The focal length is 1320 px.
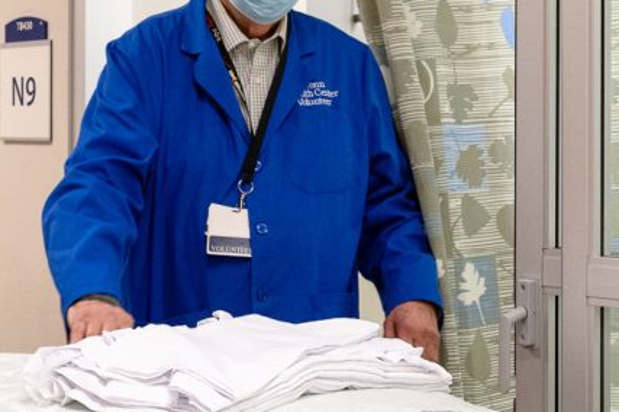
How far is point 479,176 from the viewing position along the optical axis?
2051 mm

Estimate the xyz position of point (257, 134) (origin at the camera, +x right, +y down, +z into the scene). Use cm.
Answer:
(-8, -11, 213)

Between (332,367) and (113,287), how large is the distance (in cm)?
50

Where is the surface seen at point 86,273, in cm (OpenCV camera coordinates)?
(-31, 9, 186)

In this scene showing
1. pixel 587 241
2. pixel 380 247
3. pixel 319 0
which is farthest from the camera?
pixel 319 0

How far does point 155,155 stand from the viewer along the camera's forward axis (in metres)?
2.15

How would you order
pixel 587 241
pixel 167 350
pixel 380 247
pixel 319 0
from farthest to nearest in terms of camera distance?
pixel 319 0
pixel 380 247
pixel 587 241
pixel 167 350

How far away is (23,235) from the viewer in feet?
9.94

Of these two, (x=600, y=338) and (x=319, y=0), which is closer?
(x=600, y=338)

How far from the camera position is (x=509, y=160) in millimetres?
2005

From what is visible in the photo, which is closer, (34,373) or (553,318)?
(34,373)

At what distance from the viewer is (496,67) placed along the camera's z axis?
2034 mm

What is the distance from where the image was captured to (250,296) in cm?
215

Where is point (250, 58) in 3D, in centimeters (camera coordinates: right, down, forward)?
(-10, -24, 221)

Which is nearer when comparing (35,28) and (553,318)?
(553,318)

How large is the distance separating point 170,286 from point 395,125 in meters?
0.45

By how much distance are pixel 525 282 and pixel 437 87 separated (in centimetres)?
37

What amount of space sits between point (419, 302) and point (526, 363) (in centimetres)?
19

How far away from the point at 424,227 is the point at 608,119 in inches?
15.6

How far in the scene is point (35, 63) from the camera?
2.96m

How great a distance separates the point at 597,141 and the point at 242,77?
64 cm

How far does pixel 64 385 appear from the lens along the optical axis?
1407 mm

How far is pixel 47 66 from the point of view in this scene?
2.93 metres
